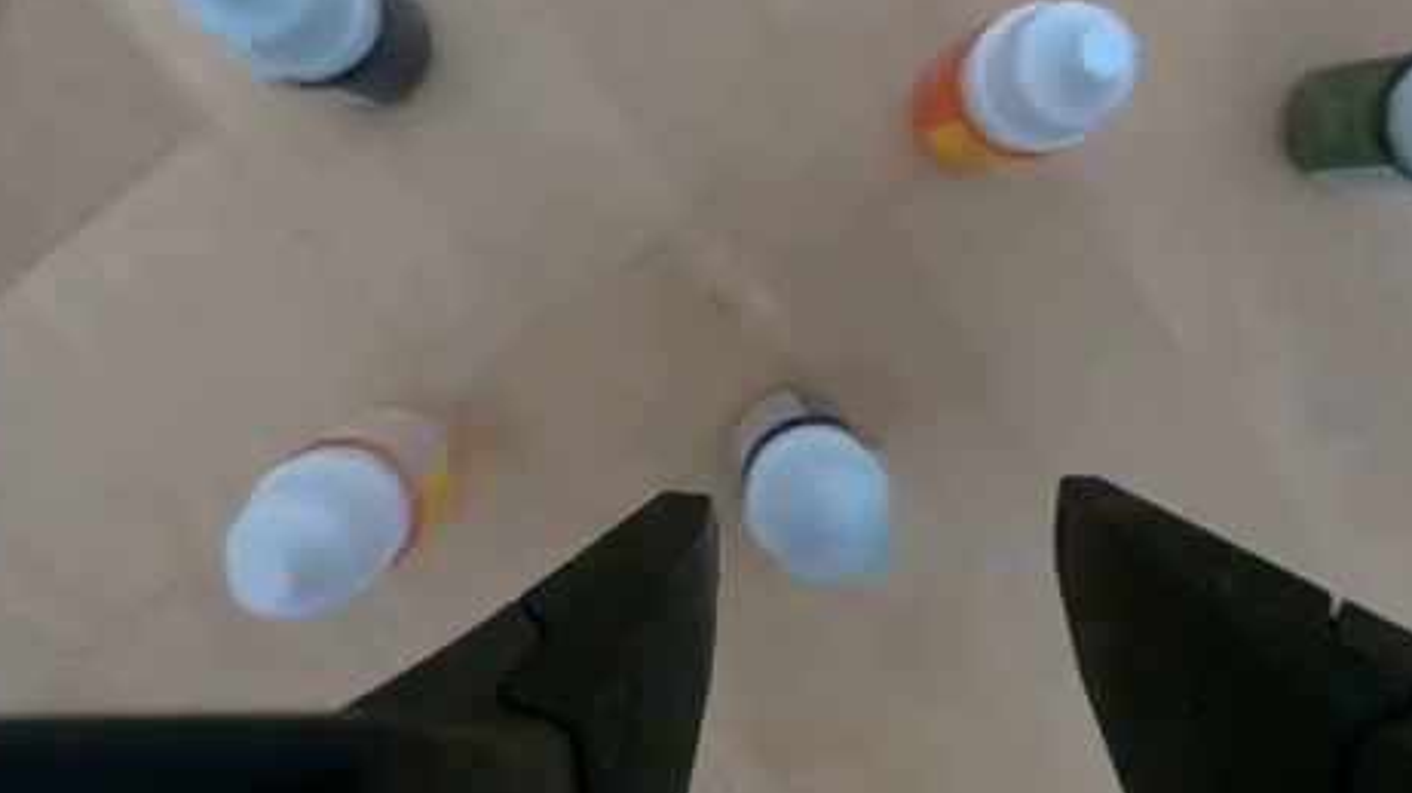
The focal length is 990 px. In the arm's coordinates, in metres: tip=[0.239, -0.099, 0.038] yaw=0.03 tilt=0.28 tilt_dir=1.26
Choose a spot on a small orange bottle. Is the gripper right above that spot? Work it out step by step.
Small orange bottle: at (1018, 93)
Spot straight below the gripper: (882, 504)
Gap right in the picture ≈ 0.015 m
Gap up in the picture ≈ 0.047 m
Picture right, in the arm's axes = (cos(yaw), sin(yaw)) = (cos(0.03), sin(0.03)) = (1.000, 0.030)
Picture up, in the arm's axes = (-sin(yaw), cos(yaw)) = (-0.030, 1.000)
Move = gap right × picture right + gap up × picture up = 0.015 × (1.000, 0.030) + 0.047 × (-0.030, 1.000) = (0.014, 0.047) m
New position = tip + move = (0.239, -0.099) + (0.014, 0.047) = (0.253, -0.052) m
Distance to move = √(0.014² + 0.047²) = 0.049 m
Lined up (within 0.02 m)? 0.049 ≥ 0.02, so no
